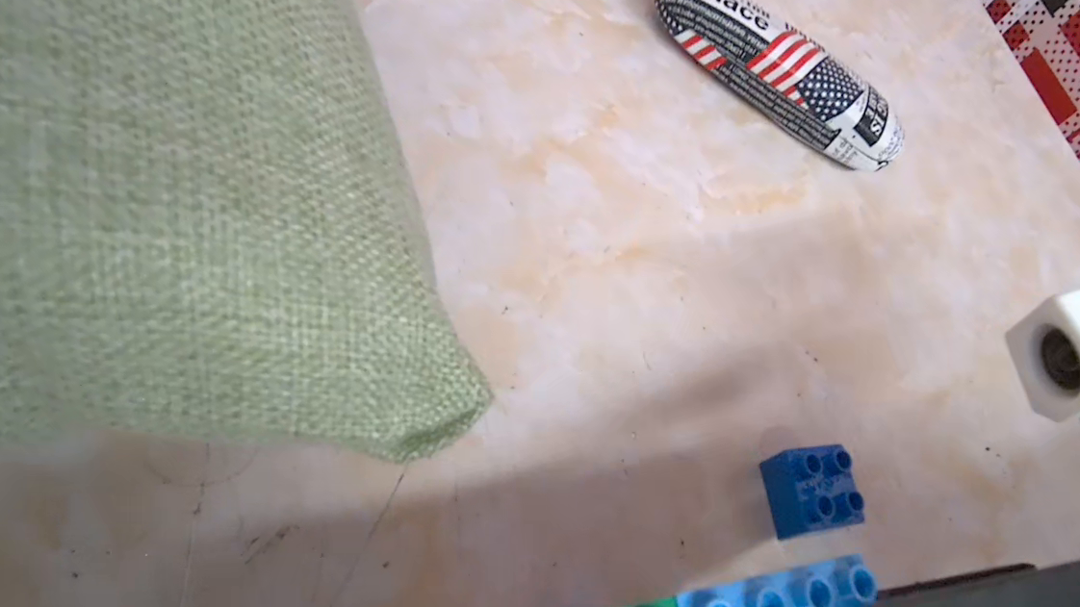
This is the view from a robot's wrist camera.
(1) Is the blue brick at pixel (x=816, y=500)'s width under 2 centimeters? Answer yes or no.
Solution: No.
